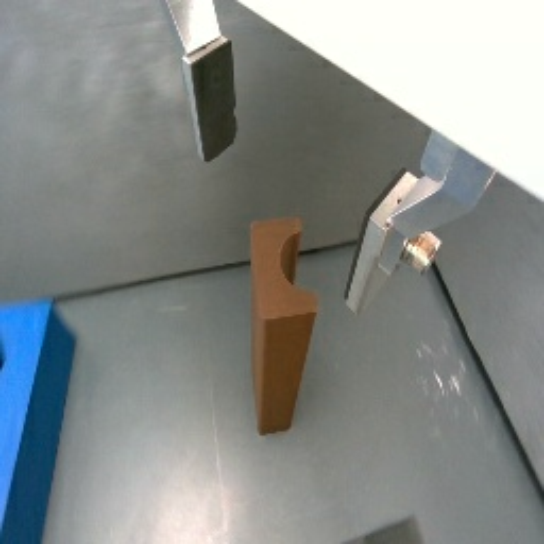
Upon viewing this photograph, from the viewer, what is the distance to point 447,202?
3.79 inches

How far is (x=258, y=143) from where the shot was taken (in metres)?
0.335

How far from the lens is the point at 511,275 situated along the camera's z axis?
1.004 feet

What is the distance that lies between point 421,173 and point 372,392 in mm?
194

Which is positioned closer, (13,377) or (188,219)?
(13,377)

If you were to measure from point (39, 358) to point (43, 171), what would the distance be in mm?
135

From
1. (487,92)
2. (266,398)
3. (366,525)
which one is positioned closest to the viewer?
(487,92)

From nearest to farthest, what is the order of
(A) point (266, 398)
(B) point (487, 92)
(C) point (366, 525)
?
(B) point (487, 92) < (A) point (266, 398) < (C) point (366, 525)

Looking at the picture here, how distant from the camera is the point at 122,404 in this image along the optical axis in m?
0.291

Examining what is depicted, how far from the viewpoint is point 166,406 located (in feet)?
0.956

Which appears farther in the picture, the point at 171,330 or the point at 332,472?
the point at 171,330

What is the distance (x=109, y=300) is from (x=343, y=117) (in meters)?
0.279

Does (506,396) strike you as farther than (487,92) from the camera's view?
Yes

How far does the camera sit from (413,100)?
0.079m

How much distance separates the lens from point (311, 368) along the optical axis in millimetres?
311

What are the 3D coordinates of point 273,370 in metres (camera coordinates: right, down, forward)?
(0.005, 0.045, 0.202)

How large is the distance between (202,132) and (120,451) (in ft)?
0.734

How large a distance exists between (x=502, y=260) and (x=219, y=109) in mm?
302

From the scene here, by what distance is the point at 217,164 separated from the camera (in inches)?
13.07

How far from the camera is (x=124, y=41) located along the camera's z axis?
30.1cm

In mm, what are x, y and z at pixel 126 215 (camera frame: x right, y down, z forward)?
(-137, -42, 326)

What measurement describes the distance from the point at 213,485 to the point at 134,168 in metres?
0.228

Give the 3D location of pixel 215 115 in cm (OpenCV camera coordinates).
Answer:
(-2.2, -5.1, 14.5)
